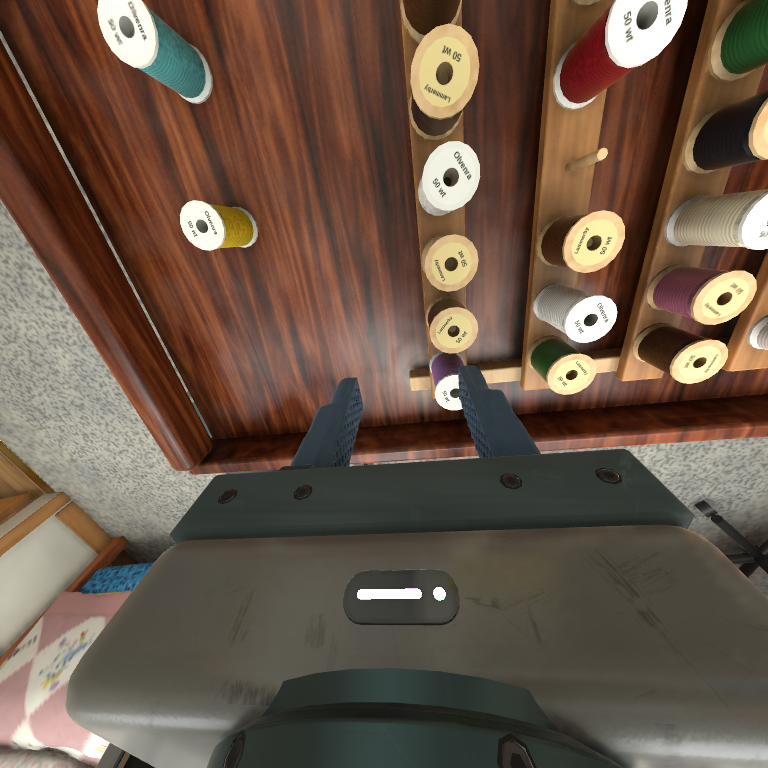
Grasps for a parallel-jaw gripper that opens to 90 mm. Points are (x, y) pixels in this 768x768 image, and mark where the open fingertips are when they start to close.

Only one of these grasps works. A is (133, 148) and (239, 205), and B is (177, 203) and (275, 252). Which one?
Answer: B

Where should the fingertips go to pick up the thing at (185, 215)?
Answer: [[219, 185], [234, 264]]

